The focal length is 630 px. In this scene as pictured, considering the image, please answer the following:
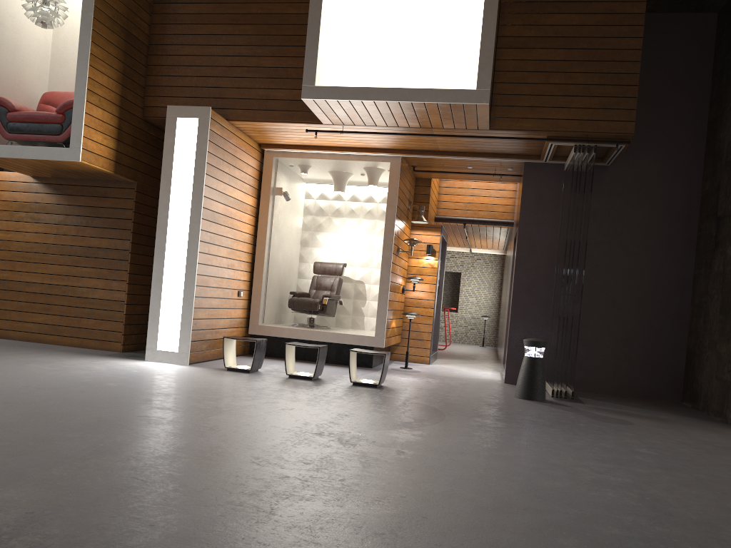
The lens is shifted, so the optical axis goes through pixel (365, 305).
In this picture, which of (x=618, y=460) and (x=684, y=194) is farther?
(x=684, y=194)

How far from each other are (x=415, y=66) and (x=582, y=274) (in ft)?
11.4

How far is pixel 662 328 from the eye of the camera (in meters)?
8.28

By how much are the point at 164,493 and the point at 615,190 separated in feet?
24.2

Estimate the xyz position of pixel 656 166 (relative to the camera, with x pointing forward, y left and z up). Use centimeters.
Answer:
(831, -382, 183)

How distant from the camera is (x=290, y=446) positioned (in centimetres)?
396

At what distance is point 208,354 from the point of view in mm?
8053

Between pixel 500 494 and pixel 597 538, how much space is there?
2.03 ft

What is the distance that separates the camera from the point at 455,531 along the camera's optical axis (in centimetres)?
270

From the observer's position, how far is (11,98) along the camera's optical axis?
791 cm

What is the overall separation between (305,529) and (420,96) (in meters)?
5.12

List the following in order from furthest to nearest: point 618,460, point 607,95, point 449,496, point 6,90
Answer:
point 6,90
point 607,95
point 618,460
point 449,496

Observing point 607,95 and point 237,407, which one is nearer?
point 237,407

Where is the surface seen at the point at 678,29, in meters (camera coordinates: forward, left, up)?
(8.28, -4.10, 3.62)

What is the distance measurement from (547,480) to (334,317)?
724 centimetres

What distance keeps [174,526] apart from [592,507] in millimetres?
2059

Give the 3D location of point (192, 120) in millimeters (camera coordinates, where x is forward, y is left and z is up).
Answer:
(7543, 2065, 2204)

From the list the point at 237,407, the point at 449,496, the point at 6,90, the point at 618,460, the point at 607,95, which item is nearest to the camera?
the point at 449,496

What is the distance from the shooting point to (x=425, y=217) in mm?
10476

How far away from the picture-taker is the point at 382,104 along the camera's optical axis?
6.77 metres

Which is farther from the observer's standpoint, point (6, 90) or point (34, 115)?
point (6, 90)

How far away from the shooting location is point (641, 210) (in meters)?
8.34

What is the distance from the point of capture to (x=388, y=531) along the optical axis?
2.64 meters
